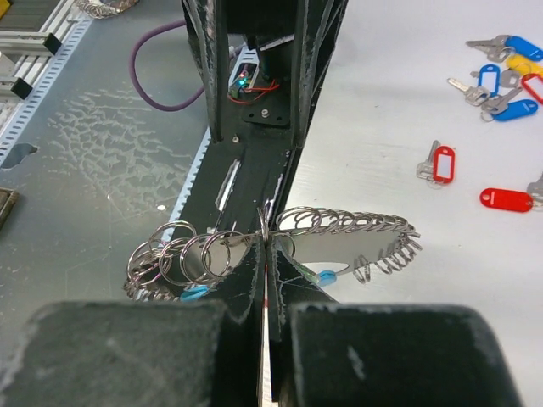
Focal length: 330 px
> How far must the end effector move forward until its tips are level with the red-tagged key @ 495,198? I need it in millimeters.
140 millimeters
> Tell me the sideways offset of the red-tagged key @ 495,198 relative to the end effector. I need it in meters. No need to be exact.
right: 0.24 meters
